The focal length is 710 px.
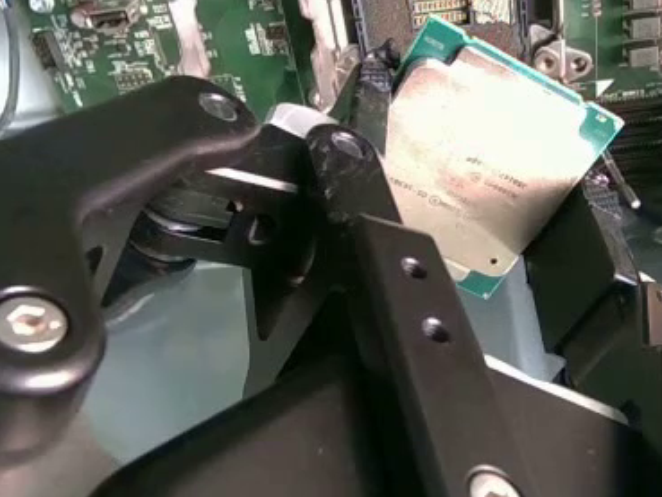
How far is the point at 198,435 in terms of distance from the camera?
70 mm

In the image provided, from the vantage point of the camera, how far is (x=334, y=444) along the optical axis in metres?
0.072

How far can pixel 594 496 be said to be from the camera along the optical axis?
76 millimetres

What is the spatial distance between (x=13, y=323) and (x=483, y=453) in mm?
44

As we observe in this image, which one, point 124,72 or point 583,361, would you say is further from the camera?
point 124,72

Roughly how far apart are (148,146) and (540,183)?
8.0 cm

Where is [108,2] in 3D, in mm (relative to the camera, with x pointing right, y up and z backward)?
(-73, 81, -239)

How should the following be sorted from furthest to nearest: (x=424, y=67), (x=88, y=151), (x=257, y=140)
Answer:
(x=424, y=67) > (x=257, y=140) > (x=88, y=151)

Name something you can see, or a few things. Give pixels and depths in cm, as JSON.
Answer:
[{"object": "cpu", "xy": [485, 169], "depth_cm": 14.1}]

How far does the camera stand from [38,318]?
0.226ft

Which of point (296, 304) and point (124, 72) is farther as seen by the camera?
point (124, 72)

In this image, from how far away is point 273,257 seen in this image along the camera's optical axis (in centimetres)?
11.8

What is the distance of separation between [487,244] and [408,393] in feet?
0.276

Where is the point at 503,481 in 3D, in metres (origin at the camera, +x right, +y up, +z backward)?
(0.016, -0.022, -0.066)

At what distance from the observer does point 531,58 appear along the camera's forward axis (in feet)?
0.786

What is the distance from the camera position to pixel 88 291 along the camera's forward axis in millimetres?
74

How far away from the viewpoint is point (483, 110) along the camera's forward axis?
137mm

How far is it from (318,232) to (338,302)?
0.66 inches
